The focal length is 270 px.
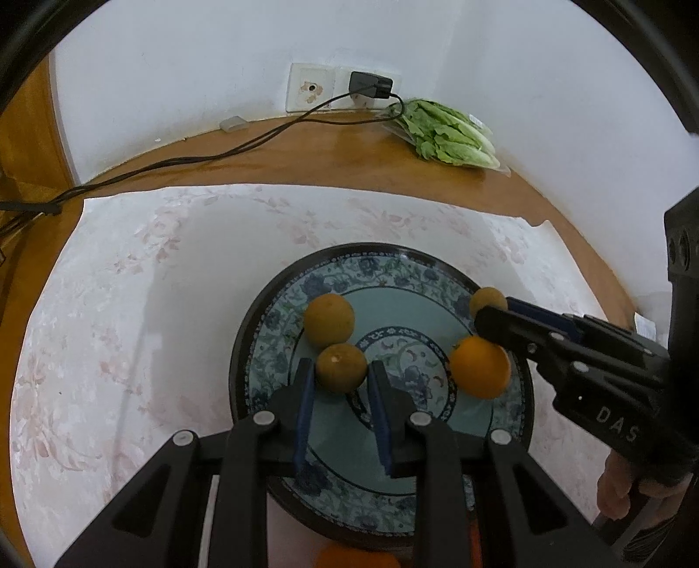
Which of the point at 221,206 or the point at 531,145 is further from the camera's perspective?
the point at 531,145

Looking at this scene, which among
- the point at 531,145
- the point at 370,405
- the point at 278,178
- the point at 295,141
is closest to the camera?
the point at 370,405

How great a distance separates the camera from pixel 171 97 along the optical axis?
21.7 centimetres

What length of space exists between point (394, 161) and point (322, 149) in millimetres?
96

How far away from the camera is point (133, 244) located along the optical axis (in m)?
0.155

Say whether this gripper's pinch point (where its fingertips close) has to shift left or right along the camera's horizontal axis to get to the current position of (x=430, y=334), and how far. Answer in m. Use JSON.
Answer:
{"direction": "right", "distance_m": 0.057}

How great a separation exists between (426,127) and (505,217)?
188 millimetres

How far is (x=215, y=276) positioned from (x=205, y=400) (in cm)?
7.7

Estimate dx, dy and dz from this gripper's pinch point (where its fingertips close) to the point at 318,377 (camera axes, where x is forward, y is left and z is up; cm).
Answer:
(-1.4, 0.9, -0.1)

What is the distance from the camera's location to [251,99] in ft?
0.975

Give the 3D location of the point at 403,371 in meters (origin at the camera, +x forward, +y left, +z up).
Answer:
(0.141, -0.036, -0.040)

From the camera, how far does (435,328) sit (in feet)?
0.529

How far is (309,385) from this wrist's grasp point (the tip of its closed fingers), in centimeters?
3.1

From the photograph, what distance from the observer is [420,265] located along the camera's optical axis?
17.6cm

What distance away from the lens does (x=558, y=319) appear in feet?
0.382

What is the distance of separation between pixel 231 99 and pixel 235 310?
32.7 centimetres

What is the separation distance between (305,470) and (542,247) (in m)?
0.349

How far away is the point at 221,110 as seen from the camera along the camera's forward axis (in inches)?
11.09

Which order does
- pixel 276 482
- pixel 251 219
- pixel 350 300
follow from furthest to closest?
pixel 251 219 → pixel 350 300 → pixel 276 482

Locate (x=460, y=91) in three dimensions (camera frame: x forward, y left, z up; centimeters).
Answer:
(45.1, -29.5, 49.7)

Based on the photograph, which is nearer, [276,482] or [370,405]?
[276,482]

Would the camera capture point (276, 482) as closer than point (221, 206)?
Yes

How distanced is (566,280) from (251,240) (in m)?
0.346

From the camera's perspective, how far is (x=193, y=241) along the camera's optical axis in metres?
0.168

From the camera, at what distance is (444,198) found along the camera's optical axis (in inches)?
11.13

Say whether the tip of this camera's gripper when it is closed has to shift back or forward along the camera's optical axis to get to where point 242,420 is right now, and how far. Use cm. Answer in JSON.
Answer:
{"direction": "back", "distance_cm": 5.4}

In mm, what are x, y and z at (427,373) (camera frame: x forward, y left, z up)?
(143, -50, -43)
